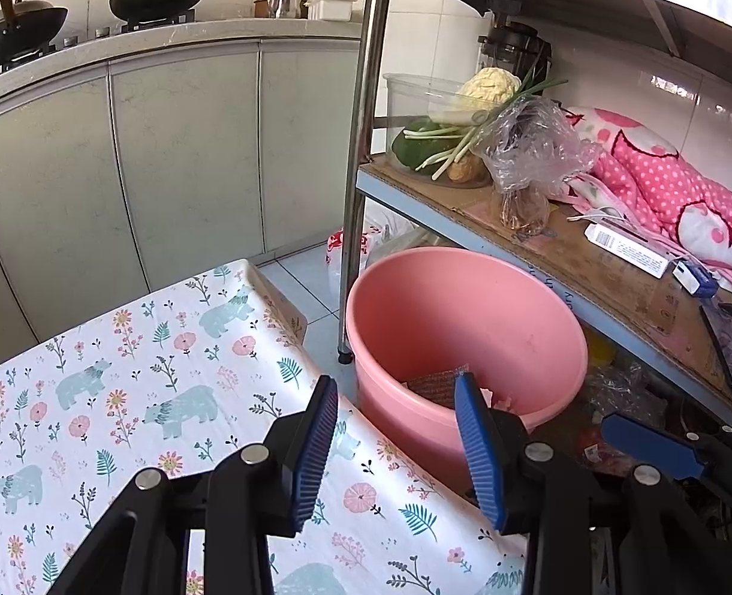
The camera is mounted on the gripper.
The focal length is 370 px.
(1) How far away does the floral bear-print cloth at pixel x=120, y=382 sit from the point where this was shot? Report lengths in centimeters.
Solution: The floral bear-print cloth at pixel x=120, y=382 has a depth from the camera of 27 cm.
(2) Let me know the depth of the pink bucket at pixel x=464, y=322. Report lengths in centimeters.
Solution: The distance between the lens and the pink bucket at pixel x=464, y=322 is 44 cm.
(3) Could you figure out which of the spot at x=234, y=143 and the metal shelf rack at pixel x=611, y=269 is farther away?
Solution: Measured from the camera, the farther of the spot at x=234, y=143 and the metal shelf rack at pixel x=611, y=269 is the spot at x=234, y=143.
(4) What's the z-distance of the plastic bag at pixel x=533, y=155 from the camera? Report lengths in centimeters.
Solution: The camera is separated from the plastic bag at pixel x=533, y=155 by 45 cm.
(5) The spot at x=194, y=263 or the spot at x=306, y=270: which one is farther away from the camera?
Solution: Of the spot at x=194, y=263 and the spot at x=306, y=270, the one sitting further away is the spot at x=306, y=270.
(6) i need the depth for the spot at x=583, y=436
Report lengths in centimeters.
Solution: By my estimate, the spot at x=583, y=436 is 60 cm from the camera.
